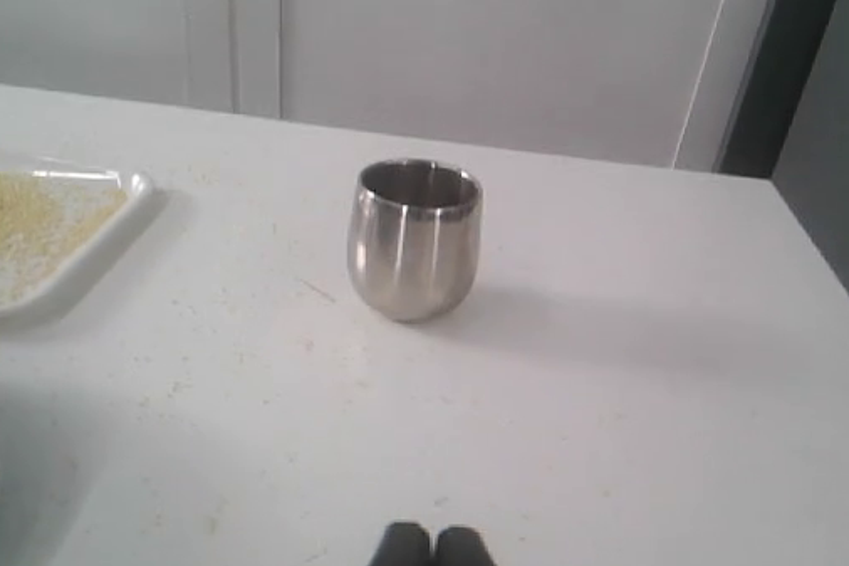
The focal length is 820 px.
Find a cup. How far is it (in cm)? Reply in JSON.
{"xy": [425, 272], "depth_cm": 44.5}
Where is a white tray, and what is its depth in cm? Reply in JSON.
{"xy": [0, 289], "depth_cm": 46.2}
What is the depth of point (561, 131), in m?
1.099
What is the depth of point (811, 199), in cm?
95.7
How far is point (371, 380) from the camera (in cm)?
42.7
